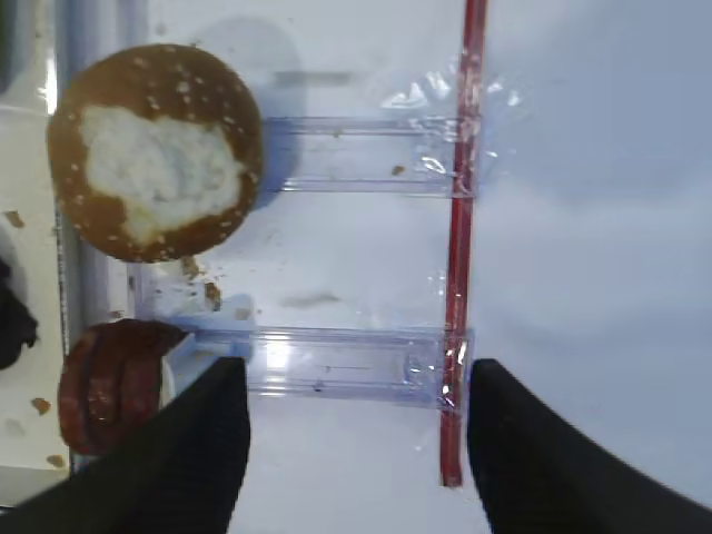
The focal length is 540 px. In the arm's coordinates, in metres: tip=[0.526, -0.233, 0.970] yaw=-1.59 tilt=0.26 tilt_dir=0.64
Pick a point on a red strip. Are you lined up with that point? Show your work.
Red strip: at (453, 323)
Spot straight below the gripper: (406, 263)
Offset right in the picture ≈ 0.025 m
Offset up in the picture ≈ -0.030 m
Picture right, in the arm's axes = (cos(yaw), sin(yaw)) = (cos(-1.59), sin(-1.59)) = (-0.019, -1.000)
Picture up, in the arm's axes = (-sin(yaw), cos(yaw)) = (1.000, -0.019)
Move = offset right * picture right + offset up * picture up = 0.025 * (-0.019, -1.000) + (-0.030) * (1.000, -0.019) = (-0.030, -0.024) m
Target = tip + move = (0.526, -0.233) + (-0.030, -0.024) = (0.496, -0.257) m
Length of the move = sqrt((-0.030)^2 + (-0.024)^2) = 0.038 m
Lined up (within 0.02 m)? 0.038 >= 0.02, so no
